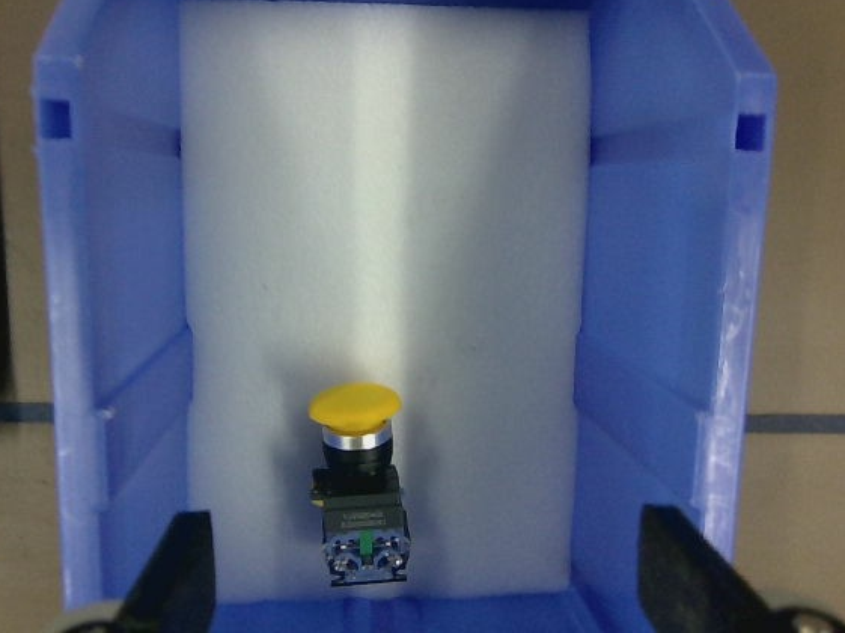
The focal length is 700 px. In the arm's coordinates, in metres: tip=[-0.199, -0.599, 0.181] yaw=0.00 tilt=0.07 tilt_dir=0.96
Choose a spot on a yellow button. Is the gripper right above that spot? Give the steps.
Yellow button: pixel (356, 407)
Going straight down, the gripper lands at: (387, 391)
Error right in the image: about -0.013 m
Error up in the image: about -0.005 m
Image right, in the arm's axes = (cos(yaw), sin(yaw)) = (cos(0.00), sin(0.00)) = (1.000, 0.000)
Image up, in the arm's axes = (-sin(yaw), cos(yaw)) = (0.000, 1.000)
Move = error right * image right + error up * image up = -0.013 * (1.000, 0.000) + (-0.005) * (0.000, 1.000) = (-0.013, -0.005) m
New position = tip + move = (-0.199, -0.599) + (-0.013, -0.005) = (-0.212, -0.604) m
Length of the move = sqrt((-0.013)^2 + (-0.005)^2) = 0.014 m
Lined up (within 0.02 m)? 0.014 < 0.02, so yes
